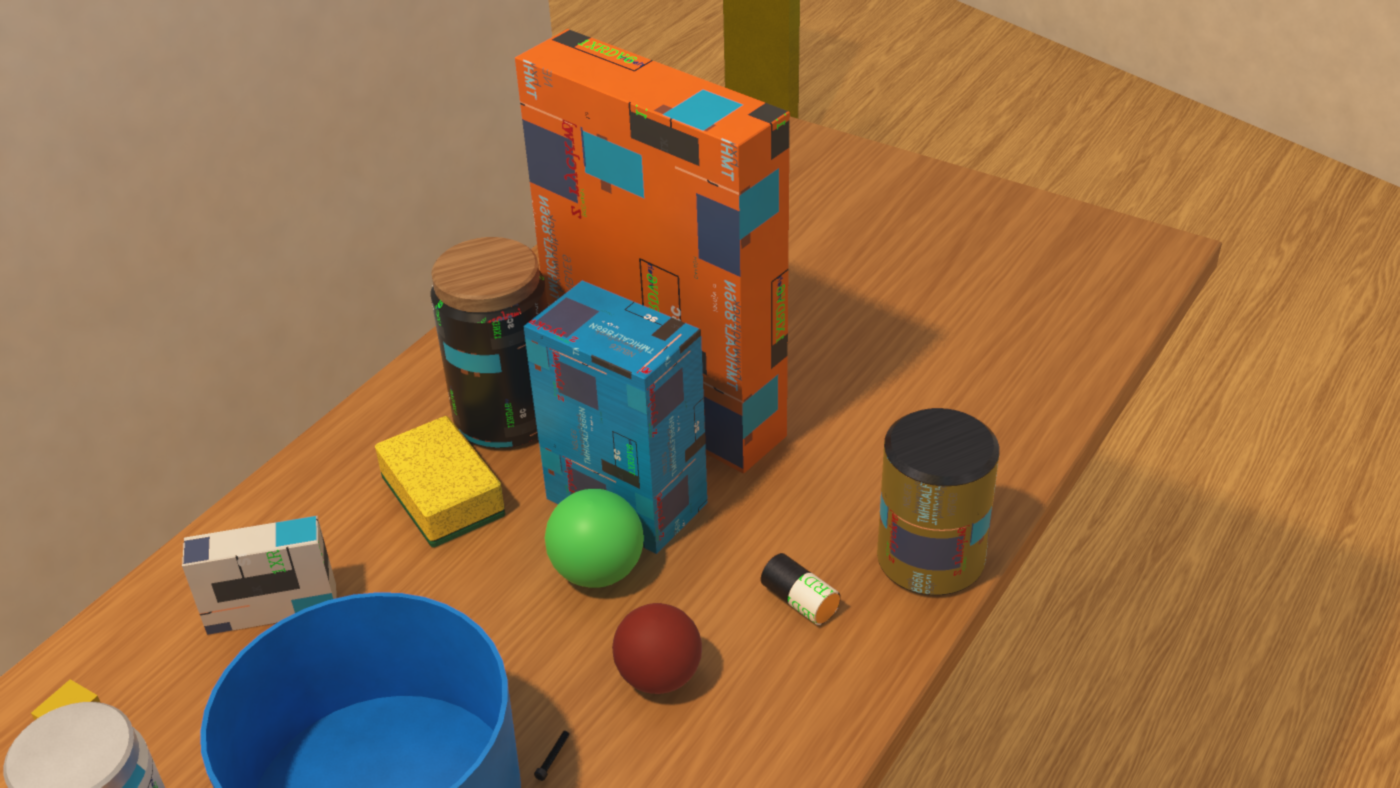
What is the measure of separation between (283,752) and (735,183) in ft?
1.484

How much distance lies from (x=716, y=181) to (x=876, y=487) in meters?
0.272

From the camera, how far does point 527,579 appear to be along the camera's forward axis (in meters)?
1.046

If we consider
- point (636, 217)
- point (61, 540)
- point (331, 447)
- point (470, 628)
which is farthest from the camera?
point (61, 540)

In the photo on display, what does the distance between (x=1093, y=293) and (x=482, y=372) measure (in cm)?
52.6

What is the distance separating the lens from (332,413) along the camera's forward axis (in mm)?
1188

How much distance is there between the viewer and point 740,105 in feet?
3.210

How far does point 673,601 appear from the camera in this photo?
3.369 ft

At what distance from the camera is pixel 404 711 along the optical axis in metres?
0.957

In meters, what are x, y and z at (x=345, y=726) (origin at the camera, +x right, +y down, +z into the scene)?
(-0.222, 0.208, 0.950)

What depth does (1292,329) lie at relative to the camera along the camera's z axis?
2.734m

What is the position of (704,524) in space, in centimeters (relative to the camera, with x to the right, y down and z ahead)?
(0.3, 9.3, 108.2)

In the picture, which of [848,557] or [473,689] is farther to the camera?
[848,557]

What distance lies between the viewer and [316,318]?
4.858 ft

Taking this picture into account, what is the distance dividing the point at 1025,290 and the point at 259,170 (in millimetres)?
680

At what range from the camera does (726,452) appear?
44.09 inches

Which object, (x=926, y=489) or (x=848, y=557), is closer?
(x=926, y=489)

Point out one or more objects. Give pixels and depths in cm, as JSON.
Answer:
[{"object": "ball", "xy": [657, 648], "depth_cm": 93.1}, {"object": "box", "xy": [668, 215], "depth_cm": 102.0}]
